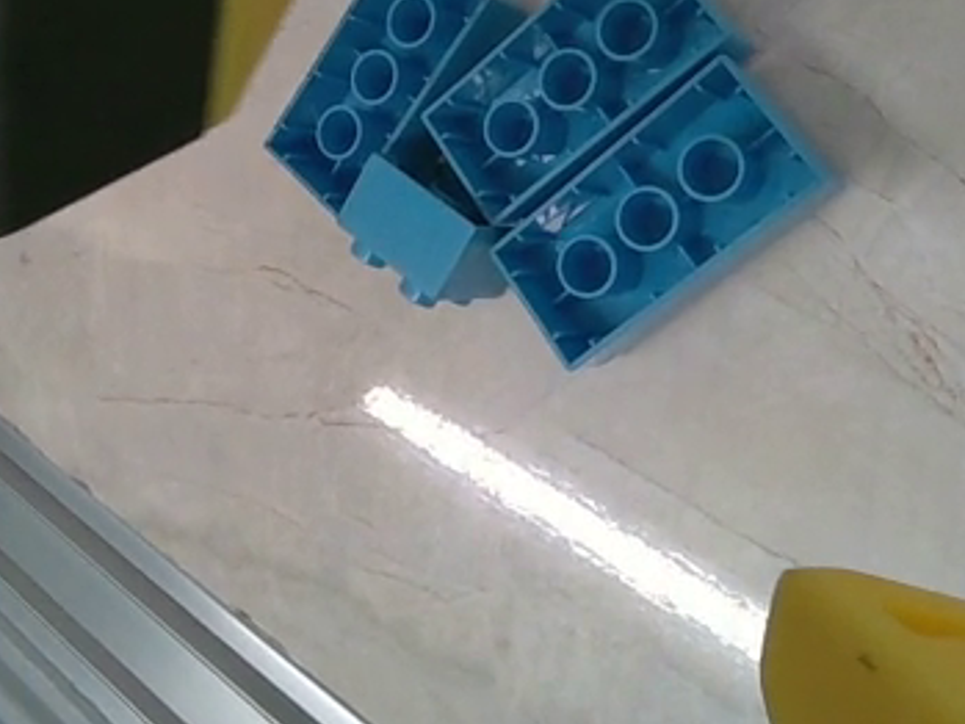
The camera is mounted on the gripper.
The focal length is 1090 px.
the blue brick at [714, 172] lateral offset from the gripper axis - 2.7in to the right
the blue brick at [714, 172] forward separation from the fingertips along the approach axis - 5.0in
